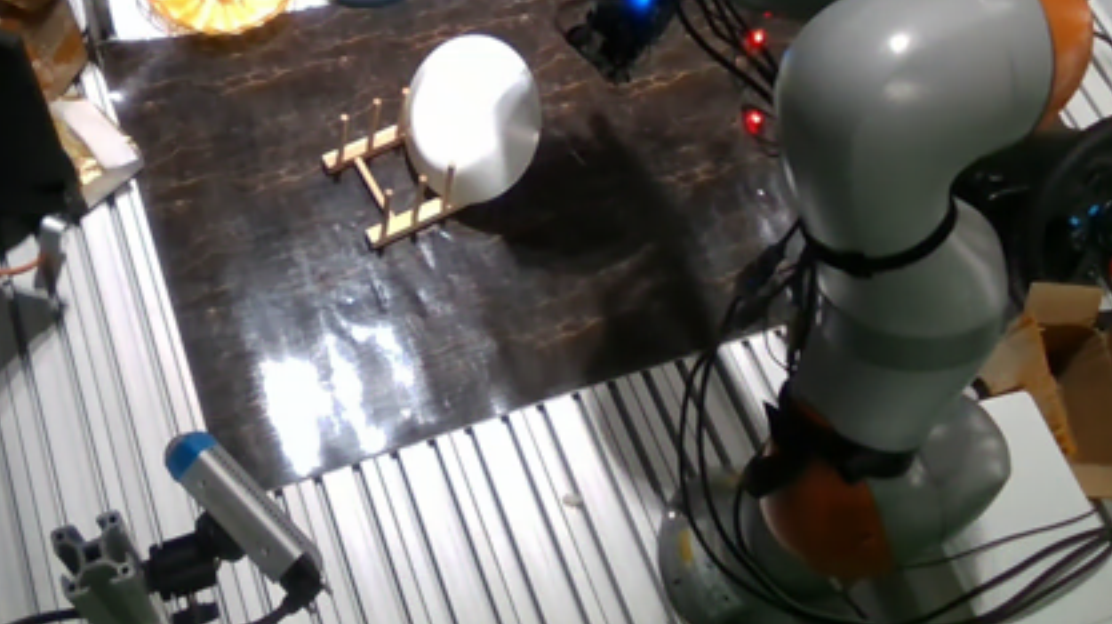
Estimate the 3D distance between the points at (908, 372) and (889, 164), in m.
0.195
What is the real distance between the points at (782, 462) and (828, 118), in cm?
32.9
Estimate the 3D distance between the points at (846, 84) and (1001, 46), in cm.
9.8
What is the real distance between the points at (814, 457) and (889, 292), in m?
0.165
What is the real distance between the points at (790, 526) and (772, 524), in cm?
1.9
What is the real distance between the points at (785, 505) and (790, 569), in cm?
6.0
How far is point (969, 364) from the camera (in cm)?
88.4
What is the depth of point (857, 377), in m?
0.905
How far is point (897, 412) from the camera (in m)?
0.899
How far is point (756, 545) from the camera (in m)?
1.010
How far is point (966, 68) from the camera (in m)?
0.749
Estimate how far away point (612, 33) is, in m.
1.272
